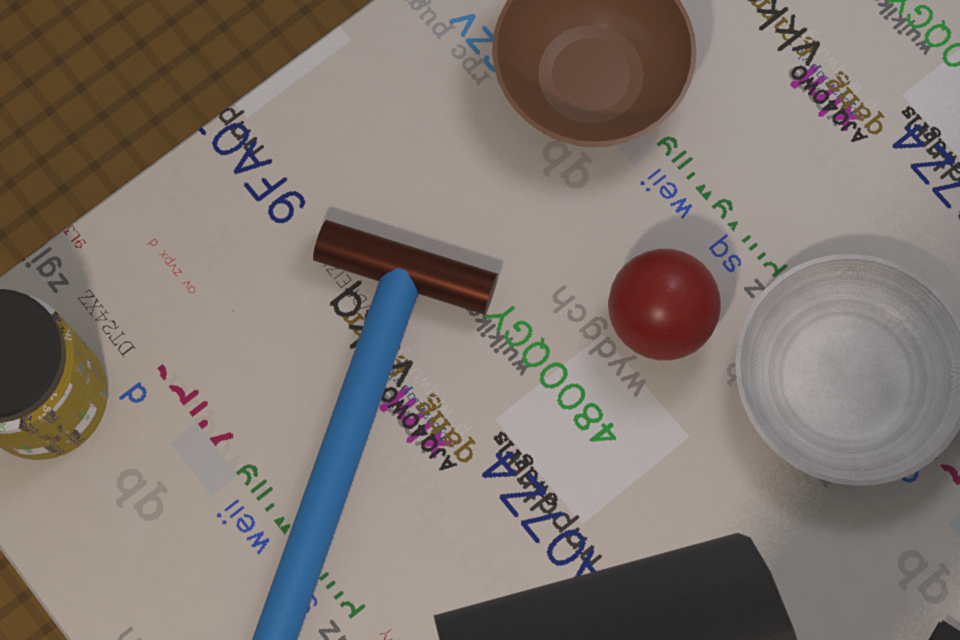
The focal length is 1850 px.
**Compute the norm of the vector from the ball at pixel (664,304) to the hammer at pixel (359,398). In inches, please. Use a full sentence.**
The actual distance between the ball at pixel (664,304) and the hammer at pixel (359,398) is close to 7.4 inches.

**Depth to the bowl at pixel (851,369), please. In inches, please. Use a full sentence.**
In camera coordinates, the bowl at pixel (851,369) has a depth of 43.9 inches.

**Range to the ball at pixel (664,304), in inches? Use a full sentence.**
From where the picture was taken, the ball at pixel (664,304) is about 41.8 inches away.

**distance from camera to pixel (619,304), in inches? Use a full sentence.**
The distance from the camera to pixel (619,304) is 42.4 inches.

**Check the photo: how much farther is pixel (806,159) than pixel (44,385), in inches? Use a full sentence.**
The depth of pixel (806,159) minus the depth of pixel (44,385) comes out to 6.0 inches.

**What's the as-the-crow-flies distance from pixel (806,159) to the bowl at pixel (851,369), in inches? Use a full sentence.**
Pixel (806,159) and the bowl at pixel (851,369) sit about 5.4 inches from each other.

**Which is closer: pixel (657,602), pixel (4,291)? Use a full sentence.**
Between pixel (657,602) and pixel (4,291), the one closer to the camera is pixel (657,602).

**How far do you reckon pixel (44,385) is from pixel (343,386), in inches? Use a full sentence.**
The 3D distance between pixel (44,385) and pixel (343,386) comes to 7.2 inches.

